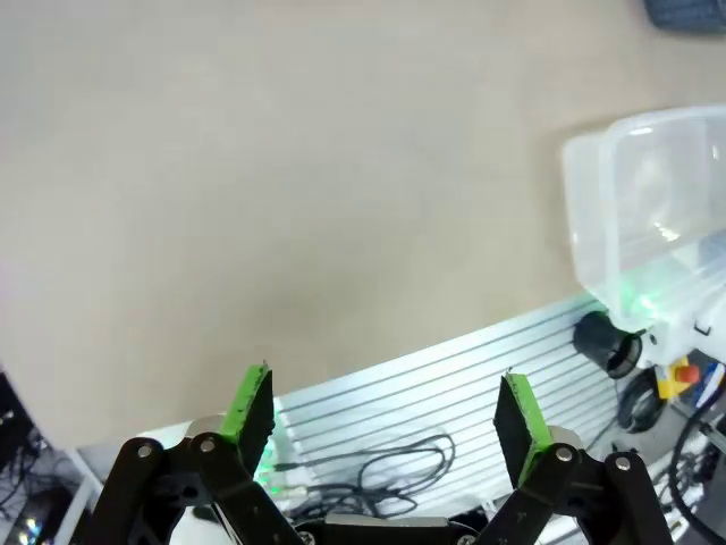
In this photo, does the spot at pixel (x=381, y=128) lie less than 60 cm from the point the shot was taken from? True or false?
true
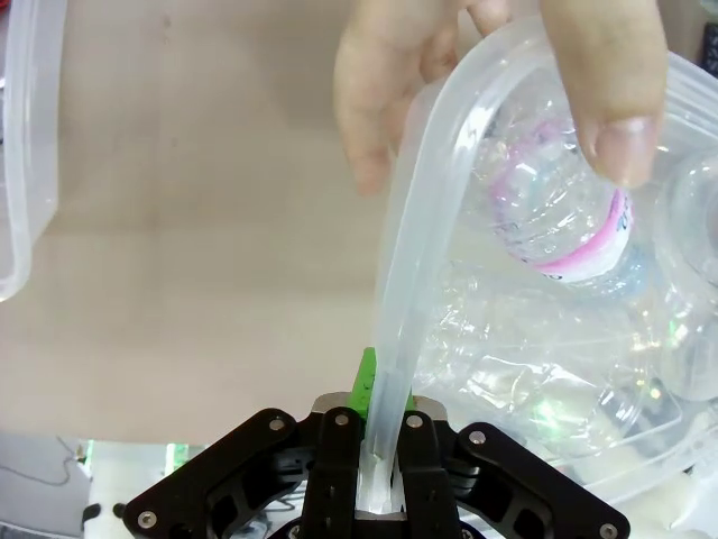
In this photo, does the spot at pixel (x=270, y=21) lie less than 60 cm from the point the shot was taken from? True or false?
true
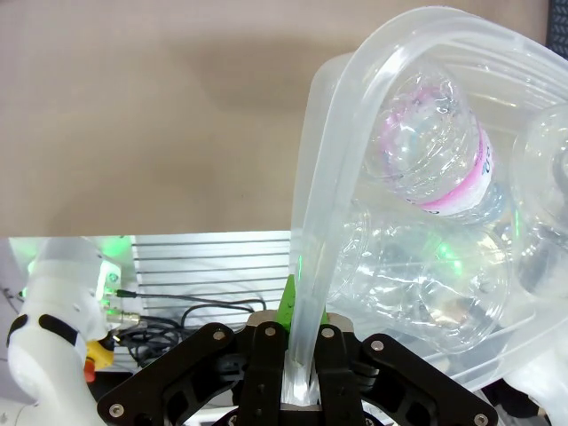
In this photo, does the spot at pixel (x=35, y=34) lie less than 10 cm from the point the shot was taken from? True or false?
false
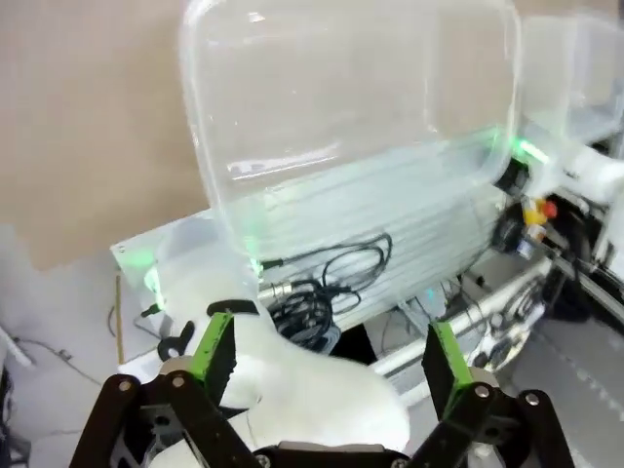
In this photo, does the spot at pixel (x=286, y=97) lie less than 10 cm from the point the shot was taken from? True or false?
false
